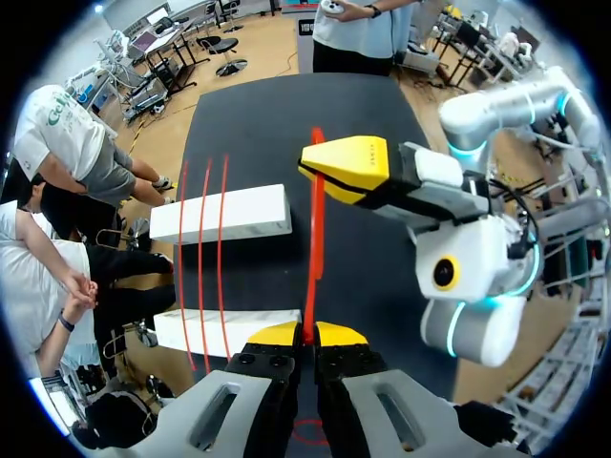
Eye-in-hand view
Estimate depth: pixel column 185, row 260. 41 cm
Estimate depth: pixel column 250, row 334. 28 cm
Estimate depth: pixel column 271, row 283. 40 cm
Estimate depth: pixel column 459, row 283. 12 cm
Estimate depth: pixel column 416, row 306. 38 cm
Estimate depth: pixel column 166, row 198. 120 cm
